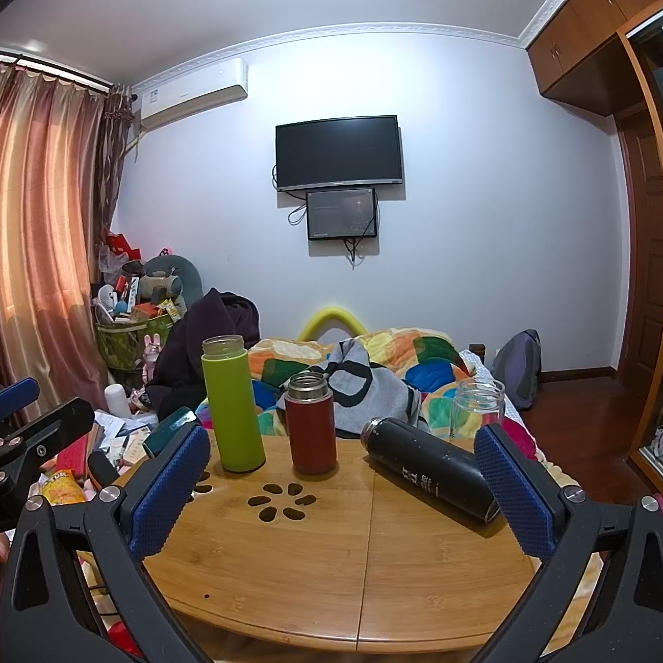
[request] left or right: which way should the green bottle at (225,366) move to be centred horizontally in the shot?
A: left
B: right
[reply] B
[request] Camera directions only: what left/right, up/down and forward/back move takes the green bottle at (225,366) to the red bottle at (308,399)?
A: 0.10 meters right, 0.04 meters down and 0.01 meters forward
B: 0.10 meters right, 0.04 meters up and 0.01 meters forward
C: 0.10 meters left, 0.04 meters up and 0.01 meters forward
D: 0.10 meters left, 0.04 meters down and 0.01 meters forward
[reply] A
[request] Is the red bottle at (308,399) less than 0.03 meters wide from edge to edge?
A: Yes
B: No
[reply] B
